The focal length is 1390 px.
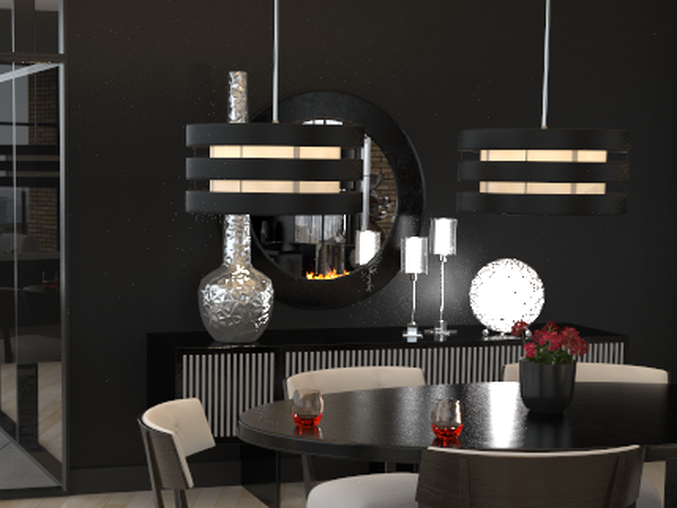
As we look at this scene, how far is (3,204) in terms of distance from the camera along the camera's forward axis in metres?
6.31

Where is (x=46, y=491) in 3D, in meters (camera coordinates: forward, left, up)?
(6.41, 1.37, -1.11)

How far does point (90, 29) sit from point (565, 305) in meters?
2.82

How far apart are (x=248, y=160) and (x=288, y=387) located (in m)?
1.25

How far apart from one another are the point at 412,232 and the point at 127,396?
164 centimetres

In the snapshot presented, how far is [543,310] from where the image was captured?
7.31 m

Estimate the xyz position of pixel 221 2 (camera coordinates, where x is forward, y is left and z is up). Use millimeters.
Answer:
(6611, 553, 1178)

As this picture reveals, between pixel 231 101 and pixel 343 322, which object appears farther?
pixel 343 322

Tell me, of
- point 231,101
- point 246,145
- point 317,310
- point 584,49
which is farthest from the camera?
point 584,49

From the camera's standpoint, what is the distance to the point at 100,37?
6421mm

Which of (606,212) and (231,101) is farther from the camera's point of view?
(231,101)

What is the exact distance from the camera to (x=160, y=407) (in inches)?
170

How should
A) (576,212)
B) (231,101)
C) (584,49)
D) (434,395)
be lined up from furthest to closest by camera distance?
1. (584,49)
2. (231,101)
3. (434,395)
4. (576,212)

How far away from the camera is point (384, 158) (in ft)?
22.7

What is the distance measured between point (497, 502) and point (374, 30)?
361cm

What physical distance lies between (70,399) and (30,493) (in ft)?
1.55

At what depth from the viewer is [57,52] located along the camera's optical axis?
20.8 feet

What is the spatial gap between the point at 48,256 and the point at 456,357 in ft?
6.40

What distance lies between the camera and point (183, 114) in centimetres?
658

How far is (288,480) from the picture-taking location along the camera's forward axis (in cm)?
685

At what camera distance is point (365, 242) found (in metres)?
6.92

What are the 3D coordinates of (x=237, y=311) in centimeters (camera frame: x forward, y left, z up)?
(618, 45, -26)

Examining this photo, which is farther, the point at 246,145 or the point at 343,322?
the point at 343,322
